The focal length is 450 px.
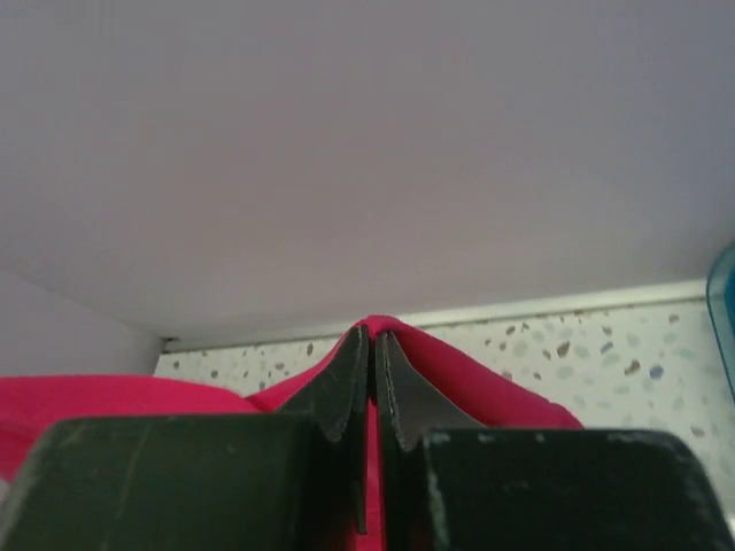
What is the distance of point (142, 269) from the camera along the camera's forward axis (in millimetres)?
643

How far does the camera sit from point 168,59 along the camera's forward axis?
32.9cm

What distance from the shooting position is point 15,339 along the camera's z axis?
0.721 metres

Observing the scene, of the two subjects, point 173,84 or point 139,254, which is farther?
point 139,254

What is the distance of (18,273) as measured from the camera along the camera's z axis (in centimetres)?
71.5

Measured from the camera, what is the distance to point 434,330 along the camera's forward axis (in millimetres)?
629

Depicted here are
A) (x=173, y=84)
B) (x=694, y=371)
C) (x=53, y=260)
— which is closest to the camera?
(x=173, y=84)

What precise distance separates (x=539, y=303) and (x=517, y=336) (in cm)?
5.1

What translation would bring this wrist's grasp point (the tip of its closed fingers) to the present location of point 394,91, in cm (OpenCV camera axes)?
(1.4, -15.9, 18.2)

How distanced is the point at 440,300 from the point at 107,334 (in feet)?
2.133

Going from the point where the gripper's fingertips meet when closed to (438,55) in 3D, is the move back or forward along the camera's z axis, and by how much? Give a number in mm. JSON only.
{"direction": "forward", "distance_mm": 154}

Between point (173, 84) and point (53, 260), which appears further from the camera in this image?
point (53, 260)

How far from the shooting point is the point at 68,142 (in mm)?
421

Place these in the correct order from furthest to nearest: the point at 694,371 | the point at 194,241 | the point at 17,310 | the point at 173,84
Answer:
the point at 17,310 → the point at 194,241 → the point at 694,371 → the point at 173,84

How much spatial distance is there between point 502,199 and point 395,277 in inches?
7.65

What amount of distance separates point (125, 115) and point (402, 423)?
1.357ft

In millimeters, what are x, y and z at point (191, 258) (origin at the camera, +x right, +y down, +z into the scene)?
(-245, -32, 596)

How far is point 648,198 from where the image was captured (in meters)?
0.399

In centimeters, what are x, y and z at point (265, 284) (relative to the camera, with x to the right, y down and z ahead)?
(-15.6, 0.2, 63.7)

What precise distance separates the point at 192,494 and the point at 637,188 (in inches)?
17.45

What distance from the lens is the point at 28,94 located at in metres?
0.376

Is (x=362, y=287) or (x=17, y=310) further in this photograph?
(x=17, y=310)

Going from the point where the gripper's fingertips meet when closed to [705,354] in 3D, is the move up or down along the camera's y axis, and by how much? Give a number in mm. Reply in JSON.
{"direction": "down", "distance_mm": 56}

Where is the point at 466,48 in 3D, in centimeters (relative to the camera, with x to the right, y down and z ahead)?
(5.9, -15.4, 29.6)

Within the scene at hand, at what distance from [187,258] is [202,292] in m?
0.099

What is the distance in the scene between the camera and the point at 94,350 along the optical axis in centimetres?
82.7

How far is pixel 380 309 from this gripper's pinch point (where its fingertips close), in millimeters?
515
